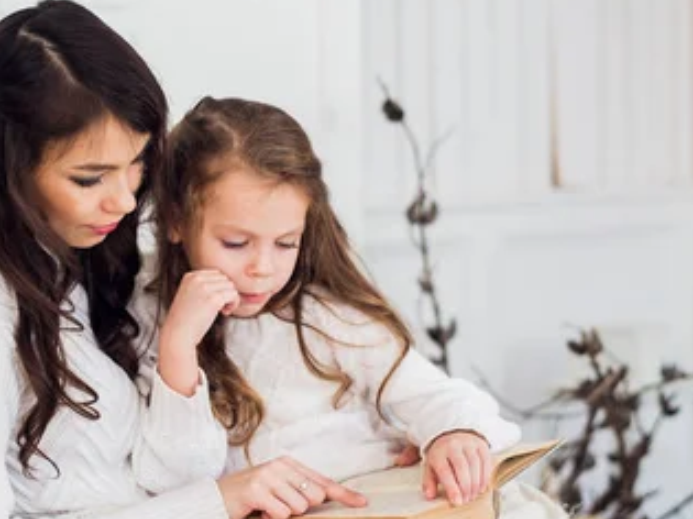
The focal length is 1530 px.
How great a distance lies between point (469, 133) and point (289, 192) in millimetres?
1546

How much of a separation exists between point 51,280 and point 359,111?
1131mm

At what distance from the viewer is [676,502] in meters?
3.71

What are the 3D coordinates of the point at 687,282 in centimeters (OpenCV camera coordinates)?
(82, 6, 376)

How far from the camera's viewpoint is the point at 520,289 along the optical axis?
11.6 feet

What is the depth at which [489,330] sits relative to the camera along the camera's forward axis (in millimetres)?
3479

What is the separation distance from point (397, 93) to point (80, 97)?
5.35 feet

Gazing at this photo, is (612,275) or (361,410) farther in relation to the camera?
(612,275)

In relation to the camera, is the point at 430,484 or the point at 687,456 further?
the point at 687,456

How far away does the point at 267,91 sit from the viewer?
2.73 meters

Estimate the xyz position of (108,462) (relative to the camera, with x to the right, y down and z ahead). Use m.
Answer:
(-0.29, 0.25, 1.84)

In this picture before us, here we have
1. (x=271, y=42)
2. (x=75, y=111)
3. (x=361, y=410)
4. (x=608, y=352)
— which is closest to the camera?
(x=75, y=111)

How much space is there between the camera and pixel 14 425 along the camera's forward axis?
5.81 feet

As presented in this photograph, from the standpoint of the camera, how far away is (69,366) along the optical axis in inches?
71.6

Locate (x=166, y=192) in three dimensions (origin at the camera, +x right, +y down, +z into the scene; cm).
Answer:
(-23, -9, 195)

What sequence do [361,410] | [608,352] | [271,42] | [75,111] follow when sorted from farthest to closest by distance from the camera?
[608,352], [271,42], [361,410], [75,111]

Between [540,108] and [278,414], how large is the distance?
5.58ft

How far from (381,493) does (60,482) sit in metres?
0.38

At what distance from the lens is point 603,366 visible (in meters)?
3.33

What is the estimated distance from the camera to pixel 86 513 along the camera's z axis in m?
1.79

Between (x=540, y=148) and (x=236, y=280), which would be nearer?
(x=236, y=280)

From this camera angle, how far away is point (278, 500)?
176cm

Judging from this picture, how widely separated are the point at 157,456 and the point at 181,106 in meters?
0.94
